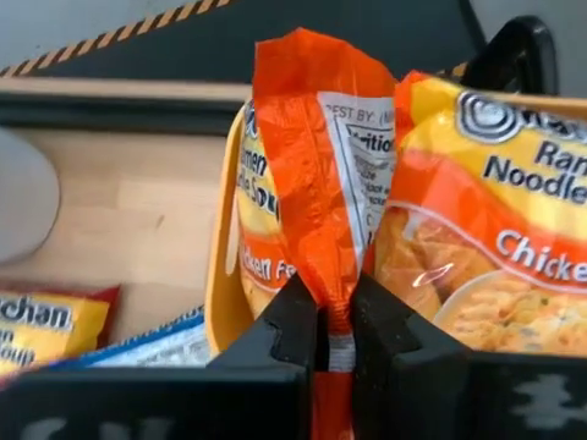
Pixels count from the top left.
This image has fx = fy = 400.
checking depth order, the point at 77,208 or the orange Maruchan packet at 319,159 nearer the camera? The orange Maruchan packet at 319,159.
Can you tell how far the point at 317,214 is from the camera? ~3.5 in.
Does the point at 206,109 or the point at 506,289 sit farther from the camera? The point at 206,109.
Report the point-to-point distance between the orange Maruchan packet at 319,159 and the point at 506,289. ~3.5 in.
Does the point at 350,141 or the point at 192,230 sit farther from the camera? The point at 192,230.
